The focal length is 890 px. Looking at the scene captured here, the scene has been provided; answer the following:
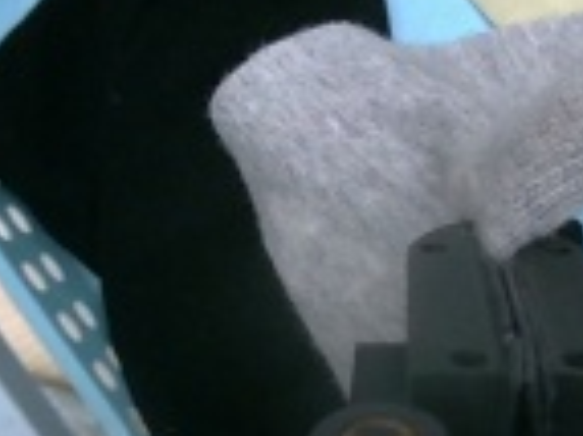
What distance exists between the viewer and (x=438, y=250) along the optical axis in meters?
0.11

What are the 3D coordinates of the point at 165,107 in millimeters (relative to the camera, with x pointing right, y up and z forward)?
(-33, 29, 244)

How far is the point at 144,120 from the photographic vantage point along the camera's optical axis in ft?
0.80

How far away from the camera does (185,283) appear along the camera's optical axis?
250mm

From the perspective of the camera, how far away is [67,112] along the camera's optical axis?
0.781ft

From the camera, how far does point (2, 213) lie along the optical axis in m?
0.23

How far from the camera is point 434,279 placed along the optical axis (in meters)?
0.10

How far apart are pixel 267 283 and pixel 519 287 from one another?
0.16 meters

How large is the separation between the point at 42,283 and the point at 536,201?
15.0 cm

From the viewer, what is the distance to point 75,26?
238 mm

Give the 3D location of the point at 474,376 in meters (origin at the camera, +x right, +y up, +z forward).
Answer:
(0.016, -0.014, 0.077)

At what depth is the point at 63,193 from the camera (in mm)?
243

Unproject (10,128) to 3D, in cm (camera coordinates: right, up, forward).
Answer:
(-6.7, 2.2, 22.6)

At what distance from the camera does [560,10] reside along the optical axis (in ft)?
0.84

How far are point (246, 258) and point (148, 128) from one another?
0.04 metres
